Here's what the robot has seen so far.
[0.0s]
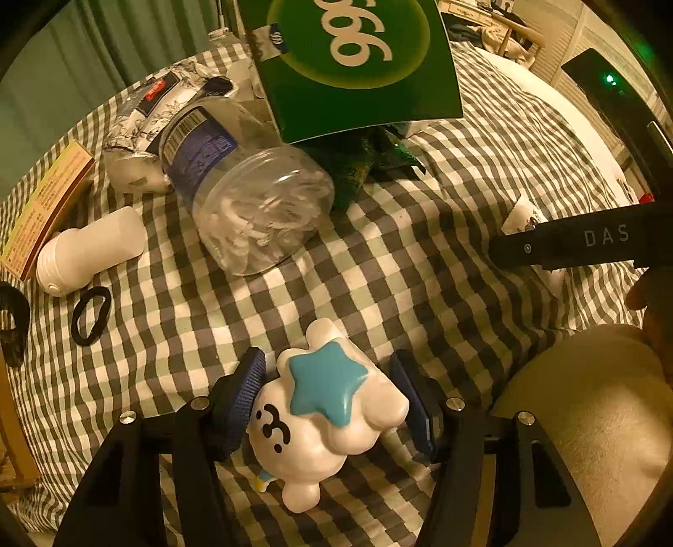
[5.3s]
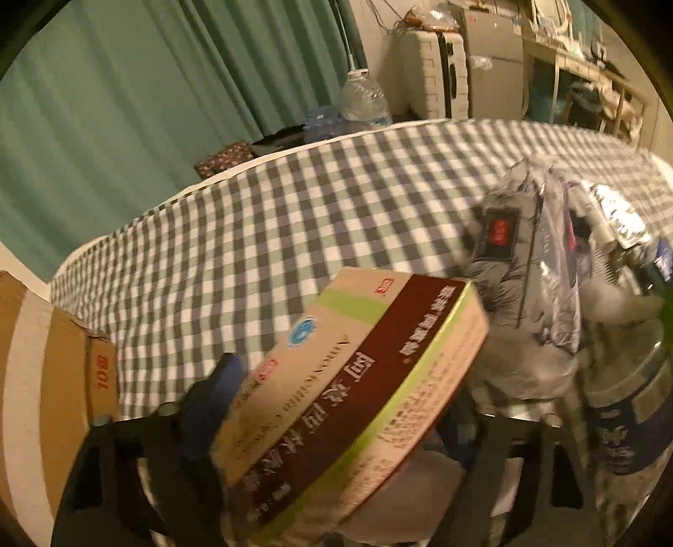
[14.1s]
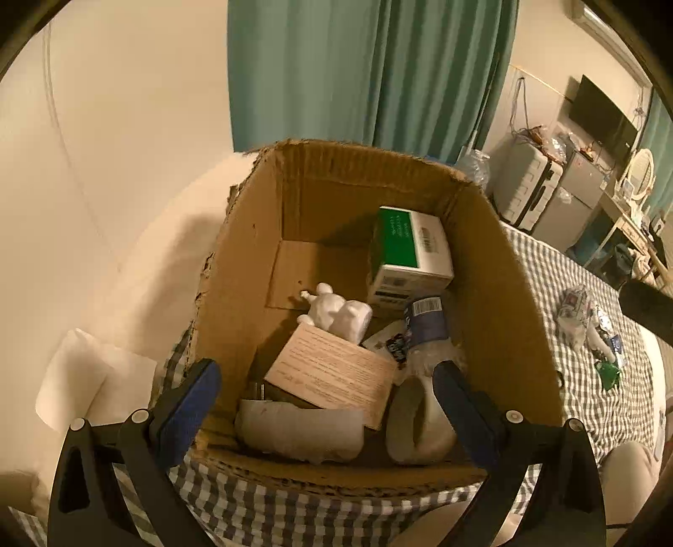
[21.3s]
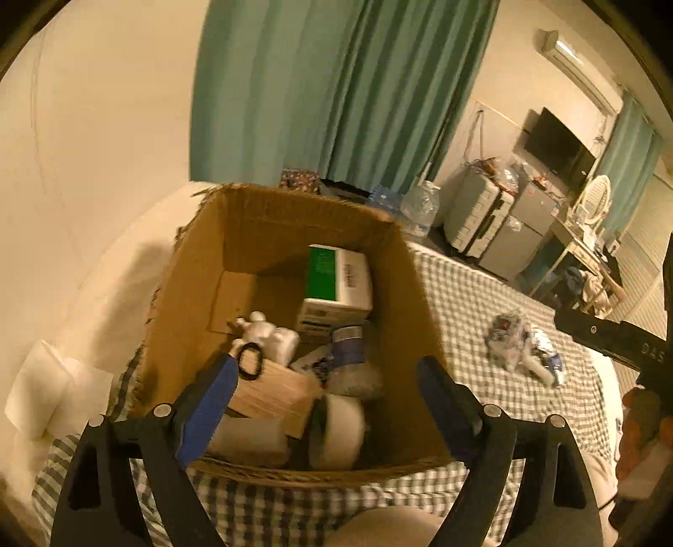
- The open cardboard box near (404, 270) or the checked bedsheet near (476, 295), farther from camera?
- The checked bedsheet.
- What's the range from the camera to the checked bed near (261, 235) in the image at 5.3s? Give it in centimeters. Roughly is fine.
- 18 cm.
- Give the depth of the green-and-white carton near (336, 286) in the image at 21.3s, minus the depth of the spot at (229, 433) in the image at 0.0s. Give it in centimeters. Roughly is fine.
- 22 cm.
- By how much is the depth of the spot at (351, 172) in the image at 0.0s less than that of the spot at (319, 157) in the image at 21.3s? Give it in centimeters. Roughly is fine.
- 168 cm.
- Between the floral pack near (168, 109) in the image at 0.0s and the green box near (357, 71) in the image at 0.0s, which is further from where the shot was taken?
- The floral pack.
